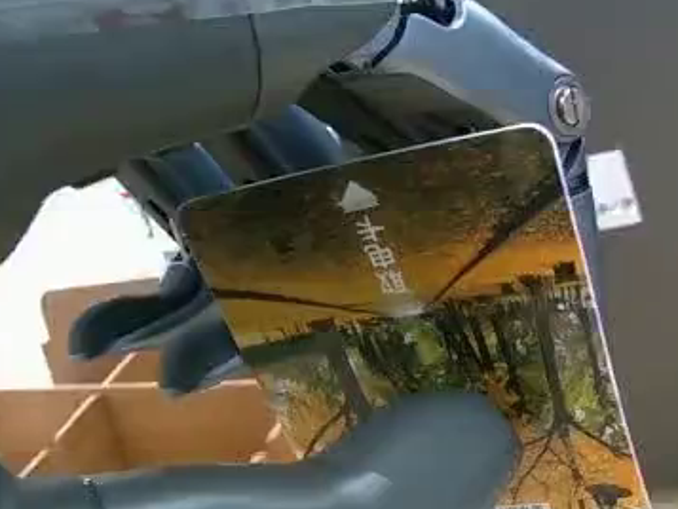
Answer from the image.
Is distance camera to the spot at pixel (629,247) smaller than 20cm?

no

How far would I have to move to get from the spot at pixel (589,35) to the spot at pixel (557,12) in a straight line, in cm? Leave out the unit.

1.3

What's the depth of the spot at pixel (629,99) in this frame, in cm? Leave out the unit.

26.5

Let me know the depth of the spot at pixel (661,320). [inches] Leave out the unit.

11.7

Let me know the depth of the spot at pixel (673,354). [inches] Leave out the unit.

11.9

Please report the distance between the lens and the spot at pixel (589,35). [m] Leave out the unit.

0.263

